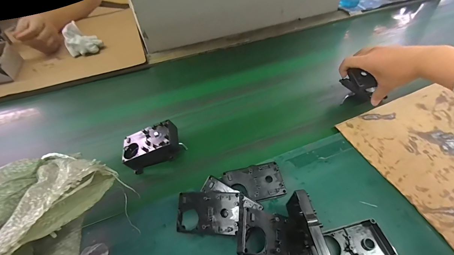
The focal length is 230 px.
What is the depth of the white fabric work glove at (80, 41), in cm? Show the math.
Edges: (65, 26), (97, 53)
Actual size ≈ 12.3 cm
Size in pixels = √((97 - 65)² + (53 - 26)²) = 42 px
Distance = focal length · actual size / size in pixels = 230 · 12.3 / 42 = 67.4 cm
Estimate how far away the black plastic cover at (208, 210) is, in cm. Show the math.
Edges: (177, 213), (239, 213)
Actual size ≈ 9.3 cm
Size in pixels = 239 - 177 = 62 px
Distance = focal length · actual size / size in pixels = 230 · 9.3 / 62 = 34.5 cm
